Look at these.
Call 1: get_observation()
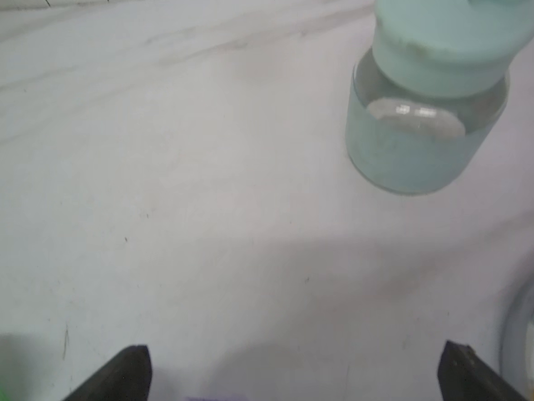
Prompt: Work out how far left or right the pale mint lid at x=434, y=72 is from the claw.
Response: Close to 60 mm to the right.

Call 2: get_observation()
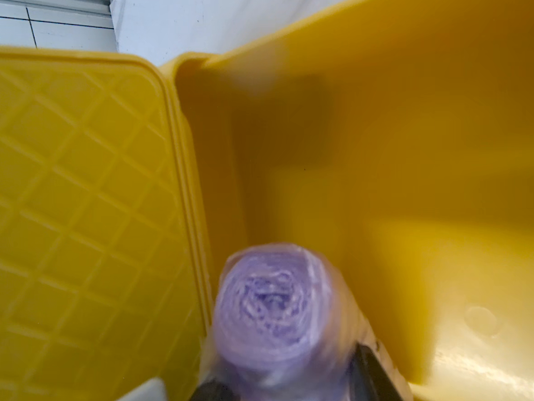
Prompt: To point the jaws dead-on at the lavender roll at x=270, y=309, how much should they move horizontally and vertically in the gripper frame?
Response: Translate 7 mm to the left and 22 mm up.

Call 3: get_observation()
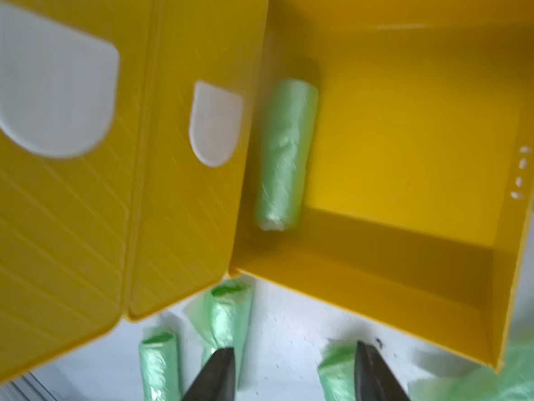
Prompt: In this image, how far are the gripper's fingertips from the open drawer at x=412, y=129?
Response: About 180 mm from the open drawer at x=412, y=129.

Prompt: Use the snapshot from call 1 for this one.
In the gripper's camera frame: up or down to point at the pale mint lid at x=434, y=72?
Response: Go up.

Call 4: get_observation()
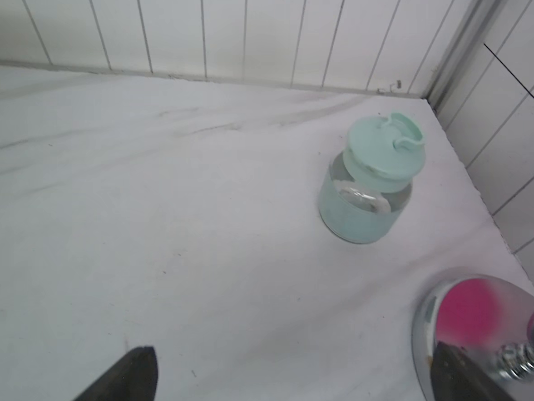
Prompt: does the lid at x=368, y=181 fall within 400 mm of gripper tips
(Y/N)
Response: Y

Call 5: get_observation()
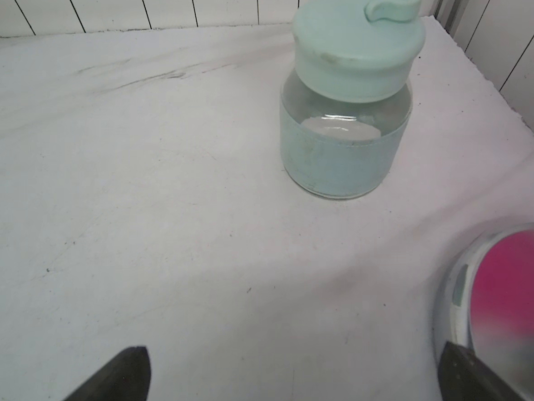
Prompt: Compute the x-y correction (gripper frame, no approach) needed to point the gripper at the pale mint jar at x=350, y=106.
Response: I'd say 29 mm to the right and 52 mm up.

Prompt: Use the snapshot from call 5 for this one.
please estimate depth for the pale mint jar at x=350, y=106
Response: Roughly 164 mm from the viewpoint.

